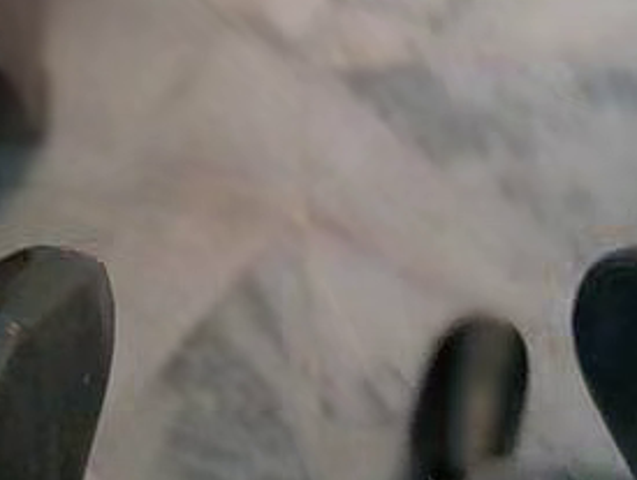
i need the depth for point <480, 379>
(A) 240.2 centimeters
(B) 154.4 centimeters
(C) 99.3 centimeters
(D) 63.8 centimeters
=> D
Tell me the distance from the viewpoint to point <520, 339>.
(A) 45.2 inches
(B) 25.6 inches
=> B
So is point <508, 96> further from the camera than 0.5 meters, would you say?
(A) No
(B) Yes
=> B
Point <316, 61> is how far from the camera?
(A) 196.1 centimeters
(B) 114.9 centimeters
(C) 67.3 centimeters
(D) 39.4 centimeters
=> C
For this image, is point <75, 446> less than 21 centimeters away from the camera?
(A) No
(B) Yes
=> B
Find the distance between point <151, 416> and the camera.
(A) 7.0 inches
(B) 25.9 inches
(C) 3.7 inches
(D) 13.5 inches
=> B
